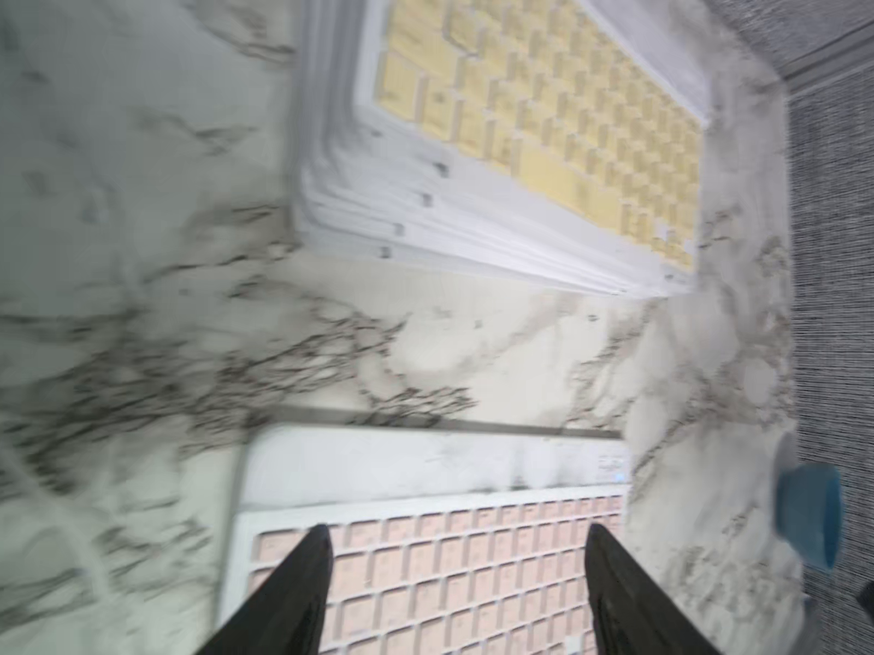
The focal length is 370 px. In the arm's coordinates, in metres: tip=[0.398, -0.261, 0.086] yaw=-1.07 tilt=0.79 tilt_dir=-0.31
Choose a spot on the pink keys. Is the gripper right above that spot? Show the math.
Pink keys: pixel (456, 579)
Where the gripper would land: (349, 468)
Error right in the image ~ 0.056 m
Error up in the image ~ -0.062 m
Image right, in the arm's axes = (cos(yaw), sin(yaw)) = (cos(-1.07), sin(-1.07)) = (0.480, -0.877)
Image up, in the arm's axes = (-sin(yaw), cos(yaw)) = (0.877, 0.480)
Move = error right * image right + error up * image up = 0.056 * (0.480, -0.877) + (-0.062) * (0.877, 0.480) = (-0.027, -0.079) m
Goal = tip + move = (0.398, -0.261) + (-0.027, -0.079) = (0.371, -0.340) m
Length of the move = sqrt((-0.027)**2 + (-0.079)**2) = 0.083 m
Lined up (within 0.02 m)? 0.083 >= 0.02, so no
